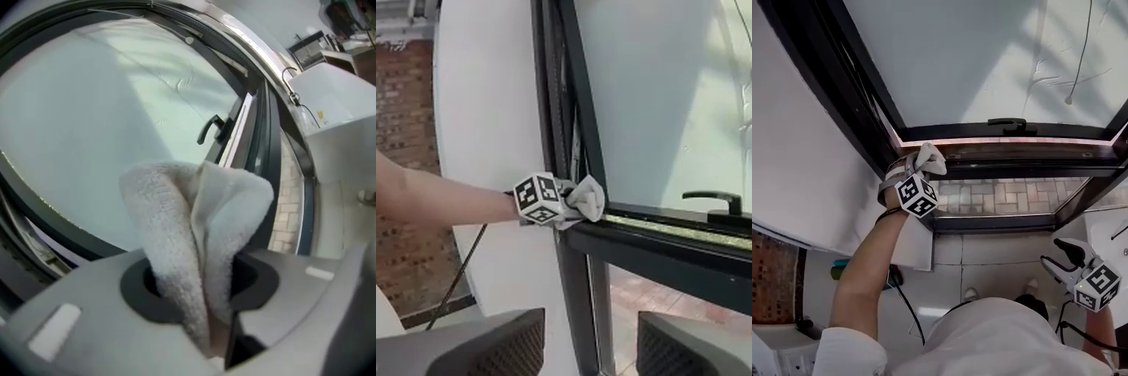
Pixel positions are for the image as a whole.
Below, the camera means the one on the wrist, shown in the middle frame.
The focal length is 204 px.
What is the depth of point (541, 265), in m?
0.566
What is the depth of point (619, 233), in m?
0.417
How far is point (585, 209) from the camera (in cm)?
46.4
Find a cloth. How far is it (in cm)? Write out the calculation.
Location: (585, 198)
Endpoints: (575, 186), (602, 213)
Apparent size = √((602 - 575)² + (213 - 186)²) = 38 px
Actual size ≈ 9.1 cm
Depth = focal length × actual size / apparent size = 204 × 9.1 / 38 = 48.9 cm
